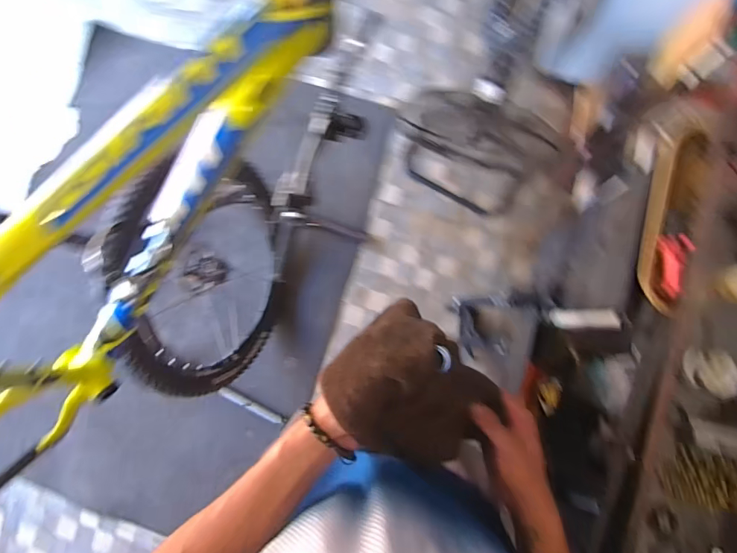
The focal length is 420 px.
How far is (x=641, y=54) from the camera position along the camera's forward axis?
48.72 inches

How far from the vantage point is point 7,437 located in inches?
65.90

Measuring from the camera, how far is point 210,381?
1.226 m

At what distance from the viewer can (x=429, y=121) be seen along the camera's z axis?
1370 millimetres

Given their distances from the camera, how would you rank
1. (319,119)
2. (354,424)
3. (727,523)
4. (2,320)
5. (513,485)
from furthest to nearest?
(2,320), (319,119), (727,523), (513,485), (354,424)

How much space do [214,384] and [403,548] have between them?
1037 mm

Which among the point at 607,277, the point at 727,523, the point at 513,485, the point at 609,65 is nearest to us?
the point at 513,485

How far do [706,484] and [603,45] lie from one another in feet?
4.328

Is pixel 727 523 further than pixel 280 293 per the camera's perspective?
No

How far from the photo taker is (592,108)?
1476mm

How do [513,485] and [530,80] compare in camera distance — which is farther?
[530,80]

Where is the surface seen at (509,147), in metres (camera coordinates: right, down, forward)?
(0.505, -0.464, 1.519)

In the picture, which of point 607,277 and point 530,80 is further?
point 530,80

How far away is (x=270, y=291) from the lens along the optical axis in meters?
1.465

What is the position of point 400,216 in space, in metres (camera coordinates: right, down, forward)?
(0.126, -0.236, 1.668)

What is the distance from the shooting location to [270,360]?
1.493 metres

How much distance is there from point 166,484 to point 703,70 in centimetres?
195.1

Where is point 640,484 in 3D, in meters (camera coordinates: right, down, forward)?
(0.396, 0.303, 0.617)

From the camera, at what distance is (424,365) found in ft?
1.270

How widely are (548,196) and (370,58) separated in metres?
0.876

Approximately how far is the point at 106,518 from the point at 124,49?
1846mm

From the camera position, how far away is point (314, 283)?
1.514 m

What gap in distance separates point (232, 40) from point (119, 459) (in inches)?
64.49
